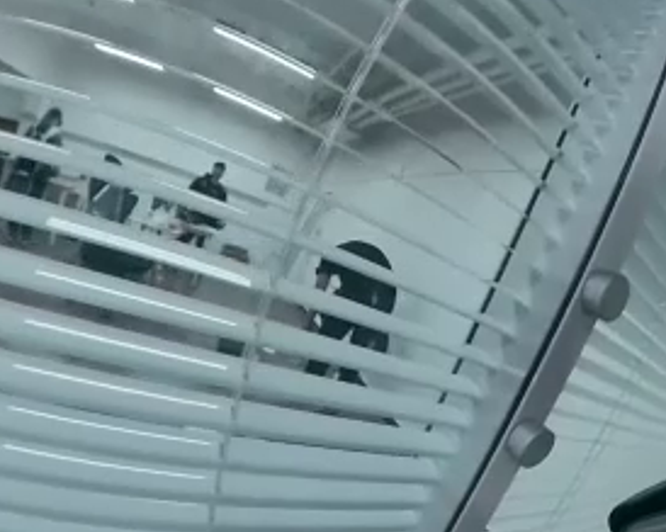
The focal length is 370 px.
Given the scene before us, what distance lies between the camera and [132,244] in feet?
0.505

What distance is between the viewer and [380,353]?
0.196m

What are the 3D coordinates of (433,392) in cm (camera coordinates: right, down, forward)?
(6.0, 7.6, 20.8)

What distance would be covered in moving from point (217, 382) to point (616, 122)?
284mm

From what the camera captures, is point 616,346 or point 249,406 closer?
point 249,406

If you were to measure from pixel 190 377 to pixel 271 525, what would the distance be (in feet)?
0.314

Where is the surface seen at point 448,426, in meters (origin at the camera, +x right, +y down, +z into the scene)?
(0.070, 0.100, 0.207)

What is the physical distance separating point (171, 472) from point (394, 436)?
0.410 feet

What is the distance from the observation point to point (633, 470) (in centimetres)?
29.5

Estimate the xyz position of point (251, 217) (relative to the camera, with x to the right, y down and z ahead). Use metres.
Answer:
(-0.036, -0.022, 0.171)

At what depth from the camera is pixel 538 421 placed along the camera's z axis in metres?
0.202

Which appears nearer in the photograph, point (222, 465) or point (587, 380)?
point (222, 465)

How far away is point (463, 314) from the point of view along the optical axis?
0.201 meters

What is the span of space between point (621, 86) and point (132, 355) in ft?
1.051

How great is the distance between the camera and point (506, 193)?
8.10 inches

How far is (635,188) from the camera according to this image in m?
0.199

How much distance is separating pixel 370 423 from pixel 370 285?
0.263 ft

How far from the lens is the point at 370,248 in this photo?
0.628 feet

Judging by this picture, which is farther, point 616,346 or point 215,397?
point 616,346

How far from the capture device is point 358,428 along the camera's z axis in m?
0.194

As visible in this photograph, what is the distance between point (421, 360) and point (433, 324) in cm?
2.3
